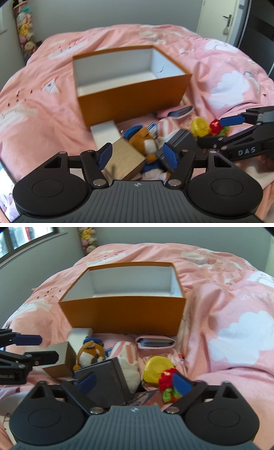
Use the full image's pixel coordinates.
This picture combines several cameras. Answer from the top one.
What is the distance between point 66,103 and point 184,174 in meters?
0.360

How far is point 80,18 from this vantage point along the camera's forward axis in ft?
4.518

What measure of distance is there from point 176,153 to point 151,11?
7.664 ft

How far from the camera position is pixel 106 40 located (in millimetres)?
556

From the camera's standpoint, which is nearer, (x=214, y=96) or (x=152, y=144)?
(x=152, y=144)

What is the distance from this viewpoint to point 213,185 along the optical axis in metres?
0.052

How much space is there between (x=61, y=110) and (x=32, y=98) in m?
0.149

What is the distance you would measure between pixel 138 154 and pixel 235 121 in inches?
7.89

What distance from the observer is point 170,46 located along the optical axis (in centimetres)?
70.2

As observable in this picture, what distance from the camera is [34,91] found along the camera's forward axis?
345 mm

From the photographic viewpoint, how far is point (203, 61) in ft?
1.447

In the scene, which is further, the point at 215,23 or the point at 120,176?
the point at 215,23

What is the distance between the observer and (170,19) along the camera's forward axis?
5.884 feet

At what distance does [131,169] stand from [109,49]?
1.169 ft

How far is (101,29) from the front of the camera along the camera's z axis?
84.2cm

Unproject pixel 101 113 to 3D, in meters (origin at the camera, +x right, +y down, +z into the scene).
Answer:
(-0.079, -0.004, 0.270)

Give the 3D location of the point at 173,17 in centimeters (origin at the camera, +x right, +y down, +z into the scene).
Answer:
(65.7, -177.3, 177.5)

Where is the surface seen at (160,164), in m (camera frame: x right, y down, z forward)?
(0.042, 0.090, 0.216)

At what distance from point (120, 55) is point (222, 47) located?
455 millimetres

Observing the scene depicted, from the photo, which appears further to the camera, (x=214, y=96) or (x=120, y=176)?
(x=214, y=96)

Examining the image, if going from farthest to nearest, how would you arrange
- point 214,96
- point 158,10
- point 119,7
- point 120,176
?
1. point 158,10
2. point 119,7
3. point 214,96
4. point 120,176

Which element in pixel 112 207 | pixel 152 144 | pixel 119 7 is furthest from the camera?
pixel 119 7

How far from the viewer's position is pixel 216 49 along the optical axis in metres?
0.440
